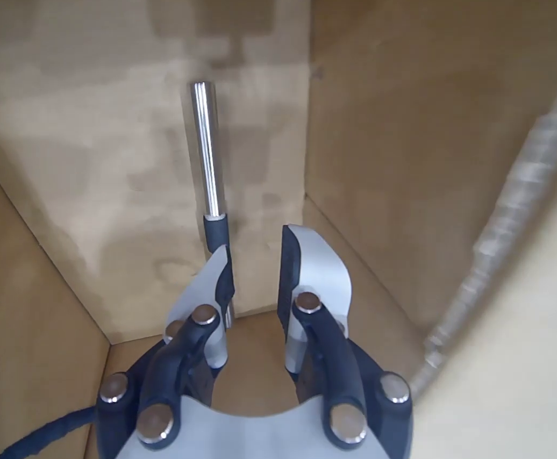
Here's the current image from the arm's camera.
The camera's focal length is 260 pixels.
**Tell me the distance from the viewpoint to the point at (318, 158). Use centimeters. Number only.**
18.7

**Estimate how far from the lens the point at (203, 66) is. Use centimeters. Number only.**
15.4

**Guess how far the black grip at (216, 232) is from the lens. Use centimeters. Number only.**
19.5

